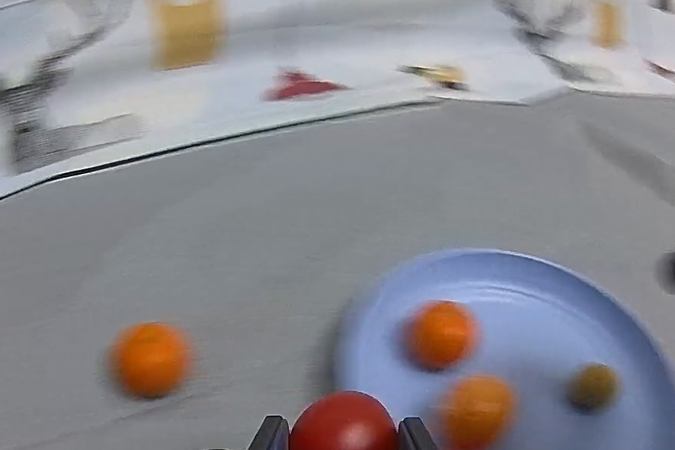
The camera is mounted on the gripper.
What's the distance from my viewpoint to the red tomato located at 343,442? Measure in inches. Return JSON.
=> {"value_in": 5.5}
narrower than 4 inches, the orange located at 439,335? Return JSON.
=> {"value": true}
